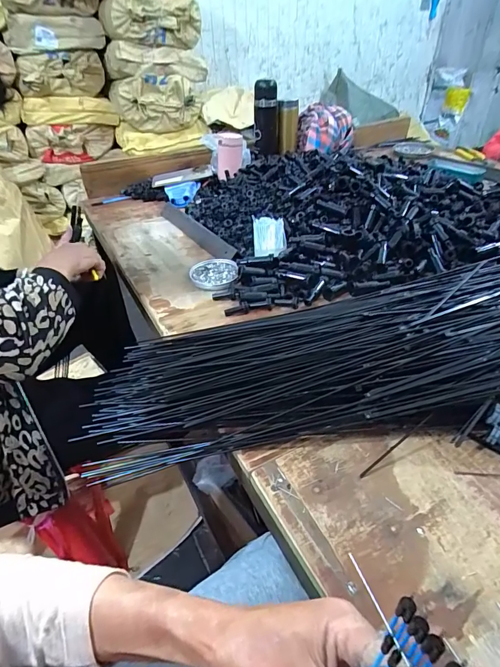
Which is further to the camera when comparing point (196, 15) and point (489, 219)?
point (196, 15)

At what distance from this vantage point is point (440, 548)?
33.7 cm

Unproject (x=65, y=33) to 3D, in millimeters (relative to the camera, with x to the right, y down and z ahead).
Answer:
(-828, -1341, 1753)

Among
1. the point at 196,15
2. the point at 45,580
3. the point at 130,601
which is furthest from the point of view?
the point at 196,15

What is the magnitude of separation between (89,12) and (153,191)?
1.25 meters

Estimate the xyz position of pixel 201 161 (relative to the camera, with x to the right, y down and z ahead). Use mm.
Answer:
(-132, -472, 1071)

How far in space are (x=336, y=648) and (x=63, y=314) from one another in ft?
1.66

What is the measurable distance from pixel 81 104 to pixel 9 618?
6.717 feet

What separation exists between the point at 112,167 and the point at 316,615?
3.409ft

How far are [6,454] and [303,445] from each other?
47.2cm

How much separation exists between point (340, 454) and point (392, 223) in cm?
48.1

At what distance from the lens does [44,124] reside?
71.98 inches

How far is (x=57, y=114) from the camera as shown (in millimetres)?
1824

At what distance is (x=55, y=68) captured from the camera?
1733 millimetres

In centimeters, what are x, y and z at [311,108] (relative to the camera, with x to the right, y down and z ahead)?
(17.9, -65.4, 114.0)

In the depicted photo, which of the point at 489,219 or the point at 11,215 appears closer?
the point at 489,219

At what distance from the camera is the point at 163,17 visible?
1678 millimetres

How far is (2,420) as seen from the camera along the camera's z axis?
23.55 inches

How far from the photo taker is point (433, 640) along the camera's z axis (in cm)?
18.4

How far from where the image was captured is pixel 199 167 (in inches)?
41.70

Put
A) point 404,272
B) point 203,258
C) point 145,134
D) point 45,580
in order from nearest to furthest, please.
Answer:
point 45,580, point 404,272, point 203,258, point 145,134

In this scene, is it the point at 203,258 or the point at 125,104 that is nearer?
the point at 203,258

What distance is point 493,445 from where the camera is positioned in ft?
1.34
